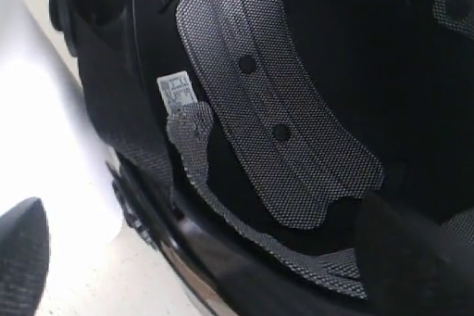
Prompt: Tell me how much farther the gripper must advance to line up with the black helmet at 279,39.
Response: That'd be 199 millimetres.

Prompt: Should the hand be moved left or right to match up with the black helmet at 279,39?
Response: Confirmed: right.

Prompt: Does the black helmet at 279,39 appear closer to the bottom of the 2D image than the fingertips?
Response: No.

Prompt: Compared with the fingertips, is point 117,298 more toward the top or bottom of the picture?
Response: Point 117,298 is nearer the bottom of the picture than the fingertips.

